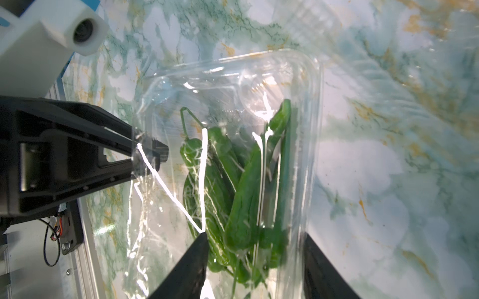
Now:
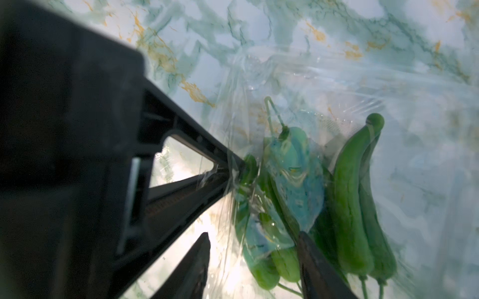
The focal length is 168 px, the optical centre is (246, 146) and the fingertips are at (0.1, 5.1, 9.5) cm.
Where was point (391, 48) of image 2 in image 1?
[290, 45]
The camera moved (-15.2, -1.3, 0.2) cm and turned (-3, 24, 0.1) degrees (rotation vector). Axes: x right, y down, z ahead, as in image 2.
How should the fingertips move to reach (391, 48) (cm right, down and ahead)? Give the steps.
Match in image 1: (290, 45)
Lens distortion: small
With the camera's turn undone = (290, 45) rotated by (3, -24, -0.1) degrees = (218, 35)
Shift in x = 218 − 391 = -173 px
Pixels from centre = 218 − 246 = -28 px
Depth = (focal length × move right − pixels from centre × move ahead) ÷ shift = (168 × (-15.2) − (-28) × 0.2) ÷ (-173) = (-2553.6 − (-5.6)) ÷ (-173) = -2548 ÷ (-173) = 14.7 cm
Right of the camera ≈ 12.7 cm
Down from the camera ≈ -8.1 cm
From the fingertips = (right, down, depth) − fingertips = (12.7, -8.1, 14.7) − (0.1, 5.1, 9.5) = (12.6, -13.2, 5.2) cm
Is that point where the fingertips would close? no
